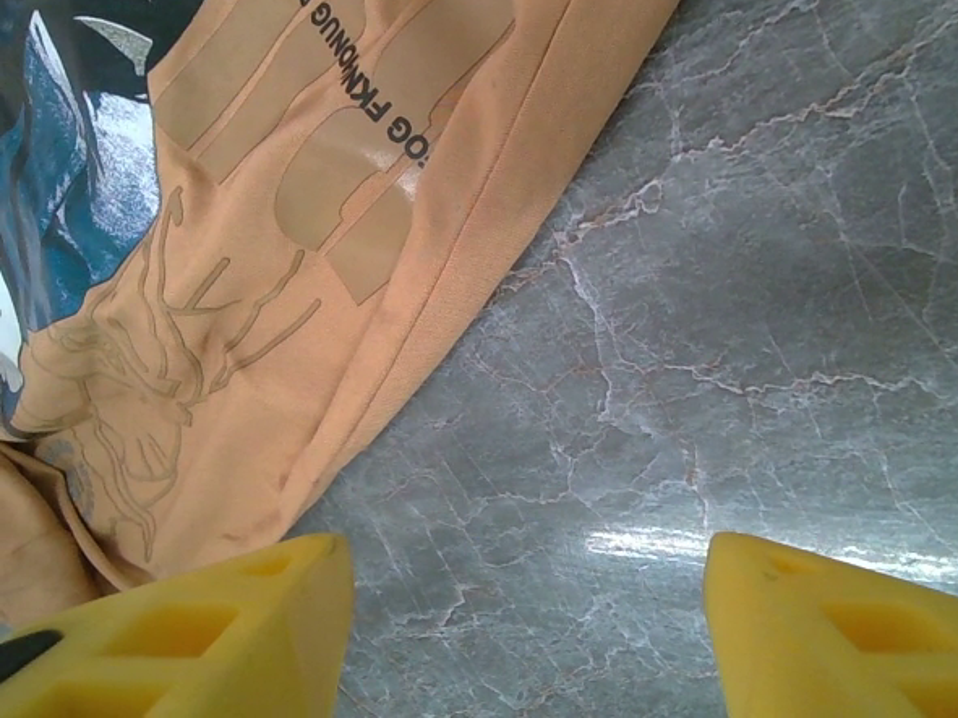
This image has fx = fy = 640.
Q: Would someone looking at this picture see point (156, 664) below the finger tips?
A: Yes.
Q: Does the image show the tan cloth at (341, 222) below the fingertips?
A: No.
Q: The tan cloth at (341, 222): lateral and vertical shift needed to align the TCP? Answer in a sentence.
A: For the TCP to aim directly at the tan cloth at (341, 222), the required in-plane correction is 2 inches to the left and 1 inch up.
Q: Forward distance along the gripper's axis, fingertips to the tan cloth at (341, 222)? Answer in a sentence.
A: Counting only the direction the gripper points, the tan cloth at (341, 222) is ahead of the jaw tips by 4 inches.
